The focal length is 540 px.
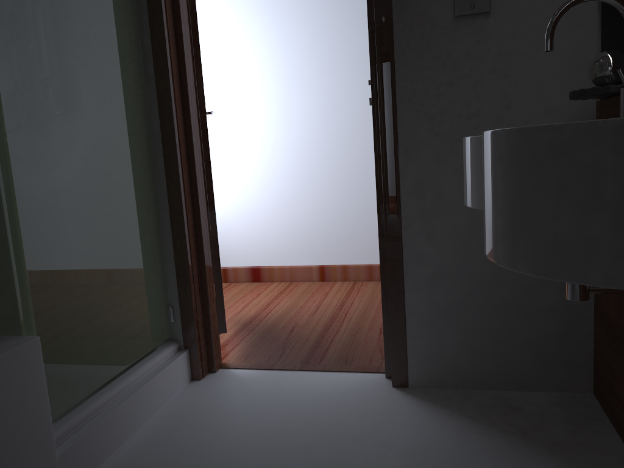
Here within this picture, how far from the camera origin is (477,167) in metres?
1.23

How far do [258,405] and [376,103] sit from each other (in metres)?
1.13

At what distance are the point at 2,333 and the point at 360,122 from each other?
2479mm

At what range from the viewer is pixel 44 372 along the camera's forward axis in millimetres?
1355

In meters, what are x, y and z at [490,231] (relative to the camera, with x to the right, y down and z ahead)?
(0.23, 0.00, 0.69)

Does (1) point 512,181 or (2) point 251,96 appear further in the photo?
(2) point 251,96

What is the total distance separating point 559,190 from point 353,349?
6.09 feet

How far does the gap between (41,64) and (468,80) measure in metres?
1.26

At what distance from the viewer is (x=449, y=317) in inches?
73.5

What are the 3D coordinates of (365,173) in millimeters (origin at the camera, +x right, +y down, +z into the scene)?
(343, -385, 3434)

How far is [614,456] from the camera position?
1.45 meters

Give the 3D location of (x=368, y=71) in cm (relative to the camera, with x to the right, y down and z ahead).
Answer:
(35, -100, 333)

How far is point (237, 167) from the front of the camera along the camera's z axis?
3.62 meters

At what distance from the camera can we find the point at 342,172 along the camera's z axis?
3468 mm

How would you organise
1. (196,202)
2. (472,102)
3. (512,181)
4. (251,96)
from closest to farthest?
(512,181), (472,102), (196,202), (251,96)

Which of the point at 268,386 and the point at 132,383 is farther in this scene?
the point at 268,386

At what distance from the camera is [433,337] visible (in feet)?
6.20

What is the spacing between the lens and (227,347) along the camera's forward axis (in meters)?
2.46

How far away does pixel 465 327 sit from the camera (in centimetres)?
186

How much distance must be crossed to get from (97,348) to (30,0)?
1.00 m

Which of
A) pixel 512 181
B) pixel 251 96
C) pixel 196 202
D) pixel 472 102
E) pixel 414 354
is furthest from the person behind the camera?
pixel 251 96

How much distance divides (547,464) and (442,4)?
1382 mm

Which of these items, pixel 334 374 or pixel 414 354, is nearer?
pixel 414 354
